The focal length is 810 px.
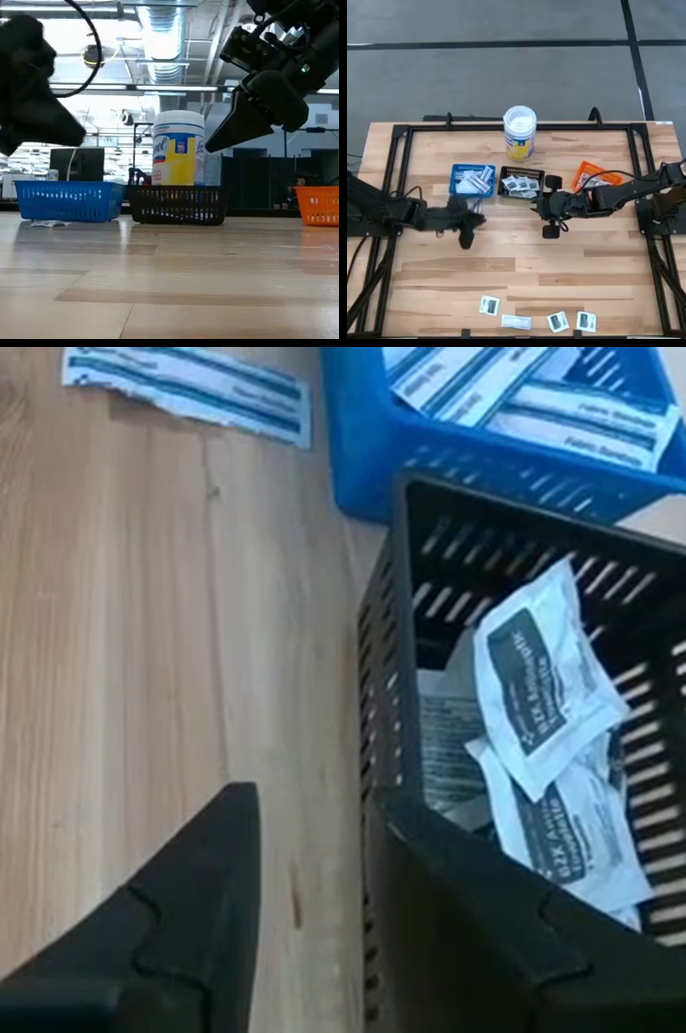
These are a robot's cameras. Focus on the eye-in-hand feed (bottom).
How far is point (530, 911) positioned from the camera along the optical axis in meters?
0.07

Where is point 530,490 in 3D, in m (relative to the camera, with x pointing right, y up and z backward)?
(0.056, 0.061, -0.256)

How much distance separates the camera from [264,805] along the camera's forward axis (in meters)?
0.21

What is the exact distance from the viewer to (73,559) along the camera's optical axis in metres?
0.22

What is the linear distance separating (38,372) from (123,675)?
0.11 m

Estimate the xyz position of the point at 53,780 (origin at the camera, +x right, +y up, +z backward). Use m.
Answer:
(-0.072, -0.022, -0.193)

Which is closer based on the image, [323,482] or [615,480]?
[615,480]

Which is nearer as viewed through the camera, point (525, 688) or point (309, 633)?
point (525, 688)

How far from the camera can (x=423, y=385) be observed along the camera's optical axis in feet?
0.83

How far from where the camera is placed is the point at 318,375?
1.000 ft

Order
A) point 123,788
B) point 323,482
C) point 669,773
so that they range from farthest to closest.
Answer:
point 323,482 > point 669,773 > point 123,788

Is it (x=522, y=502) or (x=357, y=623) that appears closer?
(x=522, y=502)

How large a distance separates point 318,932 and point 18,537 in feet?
0.45

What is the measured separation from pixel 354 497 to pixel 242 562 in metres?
0.04

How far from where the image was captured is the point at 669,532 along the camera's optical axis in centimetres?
34.7

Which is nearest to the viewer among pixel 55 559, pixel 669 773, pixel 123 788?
pixel 123 788

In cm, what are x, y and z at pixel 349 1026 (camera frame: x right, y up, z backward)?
(0.1, -8.1, -19.6)

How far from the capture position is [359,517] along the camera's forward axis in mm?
275

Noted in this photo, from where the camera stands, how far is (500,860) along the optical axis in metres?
0.09

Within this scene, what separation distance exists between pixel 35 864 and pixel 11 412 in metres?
0.14

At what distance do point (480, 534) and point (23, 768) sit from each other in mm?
139

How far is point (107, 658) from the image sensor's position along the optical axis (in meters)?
0.21

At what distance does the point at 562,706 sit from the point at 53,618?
0.14m
